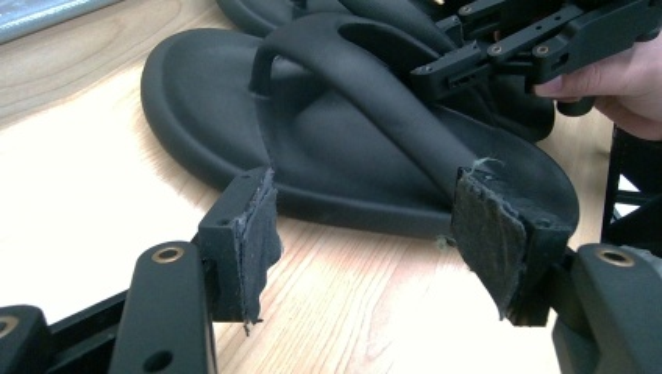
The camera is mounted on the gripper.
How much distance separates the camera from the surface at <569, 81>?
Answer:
198 millimeters
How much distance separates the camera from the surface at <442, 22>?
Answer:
217 millimeters
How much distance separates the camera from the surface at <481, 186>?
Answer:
92 millimeters
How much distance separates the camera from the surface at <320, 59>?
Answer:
155 millimeters
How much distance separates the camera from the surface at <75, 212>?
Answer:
145 millimeters
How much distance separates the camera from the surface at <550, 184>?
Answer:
232 millimeters
